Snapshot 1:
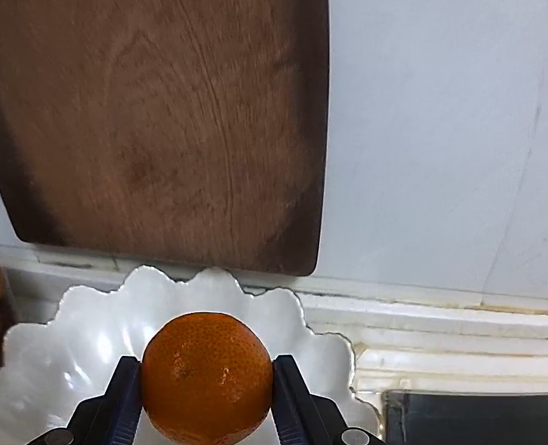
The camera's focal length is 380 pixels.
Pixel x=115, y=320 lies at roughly 0.29 m from the camera.
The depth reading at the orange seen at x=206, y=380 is 0.10 m.
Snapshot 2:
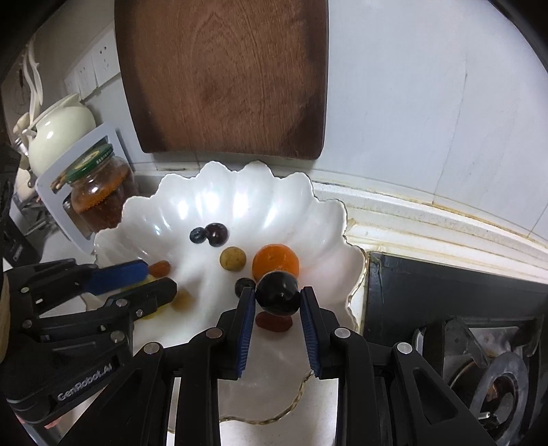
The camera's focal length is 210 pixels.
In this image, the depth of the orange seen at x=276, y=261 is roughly 0.19 m.
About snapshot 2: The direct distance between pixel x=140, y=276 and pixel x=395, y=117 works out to 0.28 m.
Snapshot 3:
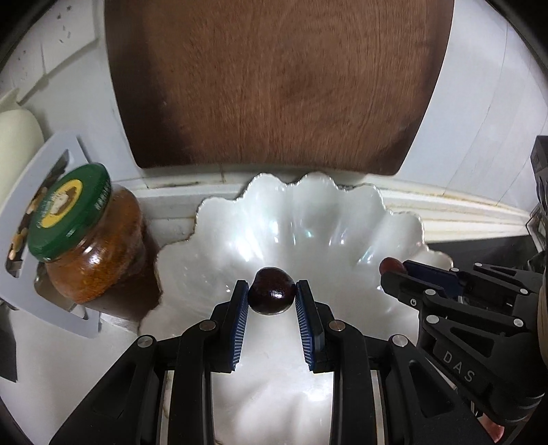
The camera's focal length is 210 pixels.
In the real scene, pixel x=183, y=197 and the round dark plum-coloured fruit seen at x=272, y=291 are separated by 0.18 m, point to point.
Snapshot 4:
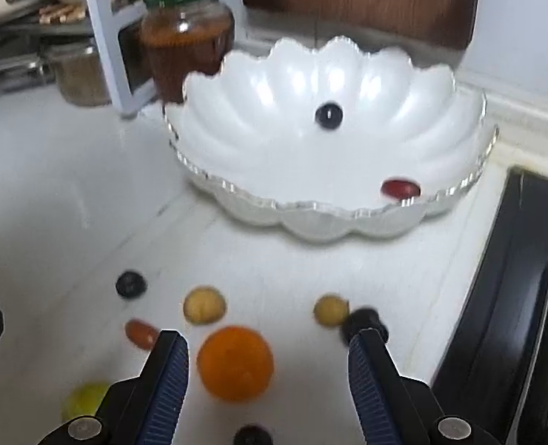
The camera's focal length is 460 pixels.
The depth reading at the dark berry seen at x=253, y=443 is 0.23 m.
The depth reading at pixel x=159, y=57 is 0.44 m.
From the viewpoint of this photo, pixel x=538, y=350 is 0.23 m away.
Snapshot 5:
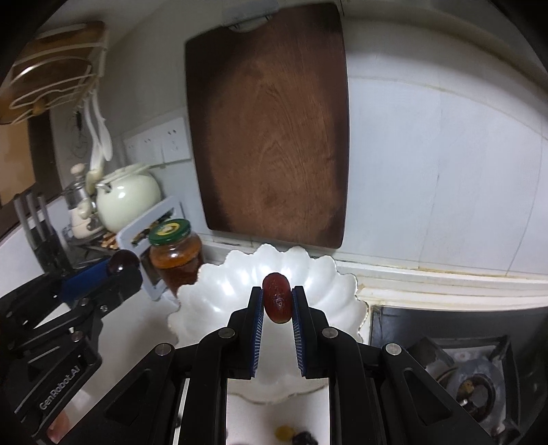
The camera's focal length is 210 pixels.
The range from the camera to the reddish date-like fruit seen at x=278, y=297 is 0.11 m.
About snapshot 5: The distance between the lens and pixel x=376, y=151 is 0.27 m.
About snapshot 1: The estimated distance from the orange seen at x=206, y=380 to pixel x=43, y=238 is 0.27 m.
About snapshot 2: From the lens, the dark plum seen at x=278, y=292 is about 0.12 m away.
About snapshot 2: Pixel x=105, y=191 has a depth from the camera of 0.19 m.
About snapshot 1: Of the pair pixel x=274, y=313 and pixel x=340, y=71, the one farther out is pixel x=274, y=313.
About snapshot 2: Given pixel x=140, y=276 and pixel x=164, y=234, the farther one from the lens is pixel x=164, y=234.
